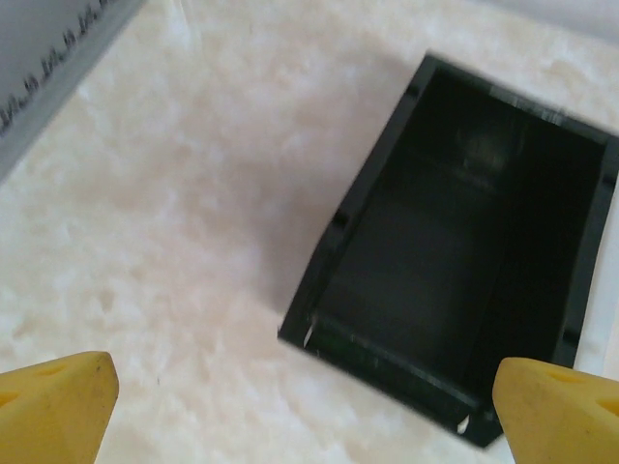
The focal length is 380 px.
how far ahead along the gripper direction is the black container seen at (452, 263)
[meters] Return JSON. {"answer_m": 0.154}
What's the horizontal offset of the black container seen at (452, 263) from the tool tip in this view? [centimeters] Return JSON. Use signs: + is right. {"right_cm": 9.9}
